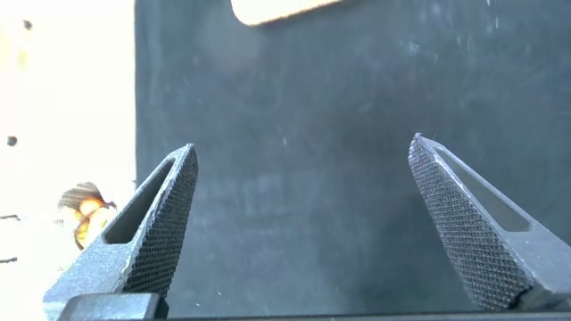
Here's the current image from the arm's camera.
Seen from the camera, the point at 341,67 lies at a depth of 39.5cm.
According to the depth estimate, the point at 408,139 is 35.1cm from the camera.
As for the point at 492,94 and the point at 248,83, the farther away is the point at 248,83.
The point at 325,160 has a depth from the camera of 36.9cm.
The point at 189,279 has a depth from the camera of 37.3cm.
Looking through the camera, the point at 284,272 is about 34.9cm away.
